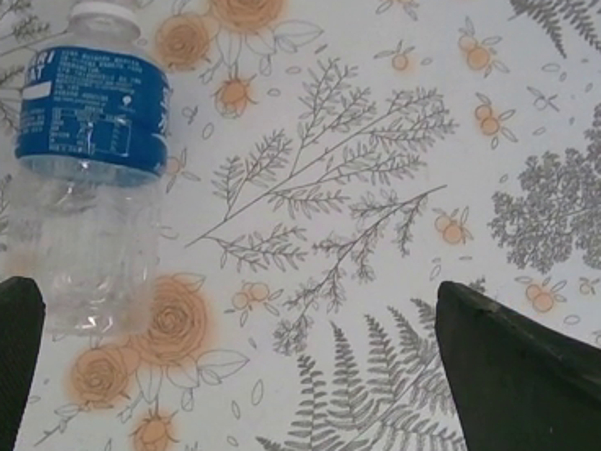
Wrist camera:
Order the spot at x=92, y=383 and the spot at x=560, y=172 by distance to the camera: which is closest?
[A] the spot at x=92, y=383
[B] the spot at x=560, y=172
[A]
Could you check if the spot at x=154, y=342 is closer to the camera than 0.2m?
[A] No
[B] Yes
[A]
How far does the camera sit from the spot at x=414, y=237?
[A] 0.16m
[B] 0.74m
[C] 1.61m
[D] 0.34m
[D]
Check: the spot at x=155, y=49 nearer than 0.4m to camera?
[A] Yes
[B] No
[A]
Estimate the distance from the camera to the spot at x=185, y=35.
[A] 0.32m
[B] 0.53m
[A]
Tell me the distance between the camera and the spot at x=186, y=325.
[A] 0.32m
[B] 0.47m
[A]
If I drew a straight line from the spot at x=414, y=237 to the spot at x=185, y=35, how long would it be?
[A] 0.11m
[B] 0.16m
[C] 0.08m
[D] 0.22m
[B]
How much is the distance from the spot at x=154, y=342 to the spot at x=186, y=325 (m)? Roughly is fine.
0.02m
